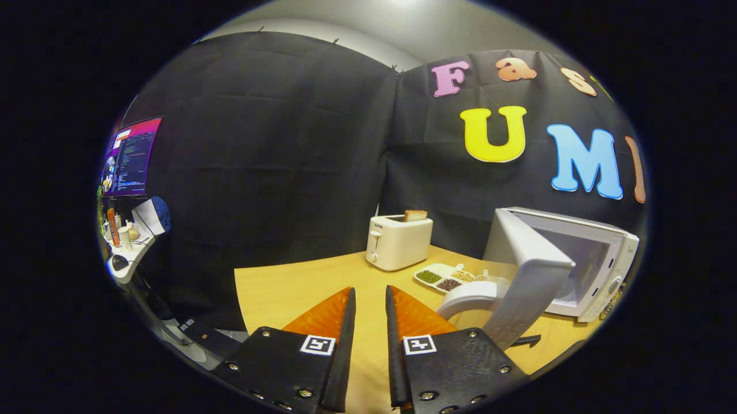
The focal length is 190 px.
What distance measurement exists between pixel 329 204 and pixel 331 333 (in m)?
0.80

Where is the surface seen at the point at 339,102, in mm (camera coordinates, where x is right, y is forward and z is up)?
(-170, 755, 630)

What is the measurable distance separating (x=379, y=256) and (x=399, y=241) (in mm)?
80

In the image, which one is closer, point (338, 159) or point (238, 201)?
point (238, 201)

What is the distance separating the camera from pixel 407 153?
3.004ft

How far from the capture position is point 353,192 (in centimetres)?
91.2

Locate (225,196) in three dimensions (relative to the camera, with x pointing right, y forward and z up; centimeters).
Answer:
(-55.8, 54.4, 7.8)

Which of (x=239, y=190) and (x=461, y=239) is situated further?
(x=461, y=239)

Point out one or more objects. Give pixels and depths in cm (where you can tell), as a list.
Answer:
- white toaster (399, 241): 51.9 cm
- white microwave (581, 270)
- small desk (132, 255)
- white divided tray (446, 277): 47.9 cm
- microwave door handle (463, 299)
- wooden table (276, 287): 35.5 cm

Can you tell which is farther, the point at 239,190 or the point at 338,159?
the point at 338,159

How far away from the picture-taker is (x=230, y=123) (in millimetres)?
477

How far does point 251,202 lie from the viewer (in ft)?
2.04

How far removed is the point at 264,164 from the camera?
0.62m

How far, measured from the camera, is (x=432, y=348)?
57 mm

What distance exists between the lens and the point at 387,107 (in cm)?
92.8

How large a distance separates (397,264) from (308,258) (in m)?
0.48

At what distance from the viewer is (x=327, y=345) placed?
6.1cm

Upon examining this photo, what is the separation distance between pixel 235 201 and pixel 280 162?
0.839 feet
